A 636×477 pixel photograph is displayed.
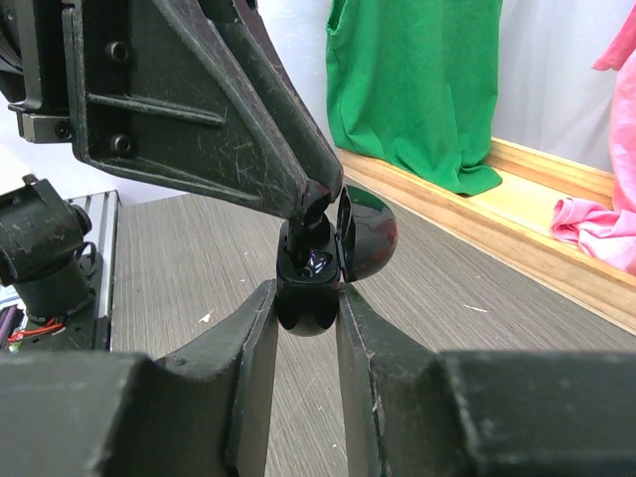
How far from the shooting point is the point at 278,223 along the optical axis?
0.580m

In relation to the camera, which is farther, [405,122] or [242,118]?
[405,122]

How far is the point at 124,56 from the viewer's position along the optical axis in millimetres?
126

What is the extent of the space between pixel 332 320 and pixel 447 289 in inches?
13.89

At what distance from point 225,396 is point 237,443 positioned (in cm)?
1.5

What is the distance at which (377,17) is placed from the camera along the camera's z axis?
55.2 centimetres

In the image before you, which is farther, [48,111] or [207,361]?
[48,111]

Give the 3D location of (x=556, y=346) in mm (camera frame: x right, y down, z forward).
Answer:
(233, 99, 371)

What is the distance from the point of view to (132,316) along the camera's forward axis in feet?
1.424

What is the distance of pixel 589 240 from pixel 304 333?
47.3 cm

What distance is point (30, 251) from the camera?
353 millimetres

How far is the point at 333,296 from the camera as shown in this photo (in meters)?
0.118

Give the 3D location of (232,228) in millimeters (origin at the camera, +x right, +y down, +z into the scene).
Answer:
(-119, -22, 577)

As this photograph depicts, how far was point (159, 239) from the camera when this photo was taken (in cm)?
56.1

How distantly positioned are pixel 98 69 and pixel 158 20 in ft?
0.082

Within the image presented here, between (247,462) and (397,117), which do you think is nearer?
(247,462)

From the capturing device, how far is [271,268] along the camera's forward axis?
1.612 ft

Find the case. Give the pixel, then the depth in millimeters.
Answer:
(368, 237), 116 millimeters
